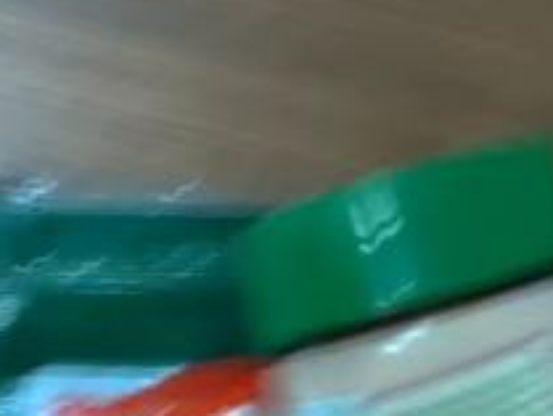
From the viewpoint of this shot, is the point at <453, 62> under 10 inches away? Yes
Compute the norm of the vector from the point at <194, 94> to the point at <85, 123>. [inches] 1.1 inches
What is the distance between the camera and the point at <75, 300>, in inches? 8.0 inches
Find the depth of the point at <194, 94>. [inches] 8.4 inches
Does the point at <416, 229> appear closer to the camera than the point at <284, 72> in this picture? Yes
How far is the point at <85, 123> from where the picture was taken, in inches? 8.4 inches
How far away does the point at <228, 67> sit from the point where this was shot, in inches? 8.4 inches
